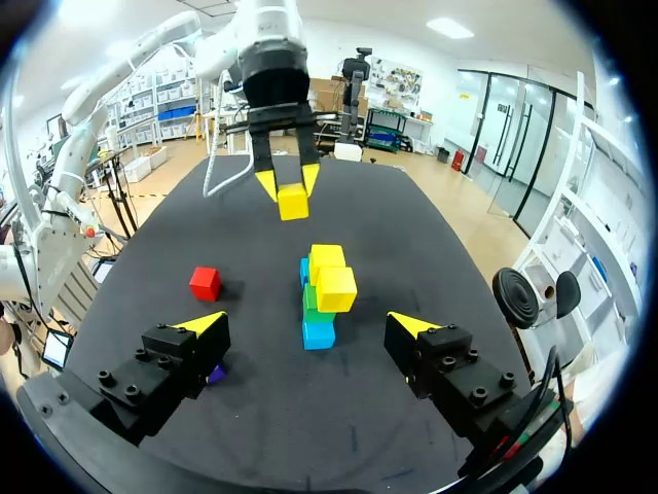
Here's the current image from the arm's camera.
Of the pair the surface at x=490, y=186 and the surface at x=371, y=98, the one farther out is the surface at x=371, y=98.
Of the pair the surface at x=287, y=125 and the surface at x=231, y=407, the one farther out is the surface at x=287, y=125.
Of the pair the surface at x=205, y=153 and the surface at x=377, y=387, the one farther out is the surface at x=205, y=153.
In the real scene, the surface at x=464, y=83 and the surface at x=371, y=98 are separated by 7 feet, point to point.
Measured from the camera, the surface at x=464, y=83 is 10 feet away.
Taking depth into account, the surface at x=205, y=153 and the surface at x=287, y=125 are 11 feet apart.
